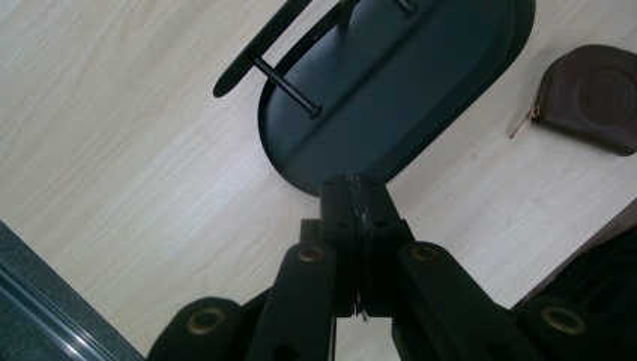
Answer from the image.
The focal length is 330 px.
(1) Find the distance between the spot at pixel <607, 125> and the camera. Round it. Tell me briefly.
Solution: About 31 cm from the camera.
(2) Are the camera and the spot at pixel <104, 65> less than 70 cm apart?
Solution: yes
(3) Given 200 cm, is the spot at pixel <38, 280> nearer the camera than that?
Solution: yes
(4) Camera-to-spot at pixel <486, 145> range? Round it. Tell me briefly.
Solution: Close to 34 cm.
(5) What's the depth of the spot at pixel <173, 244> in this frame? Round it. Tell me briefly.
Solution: 34 cm, roughly.
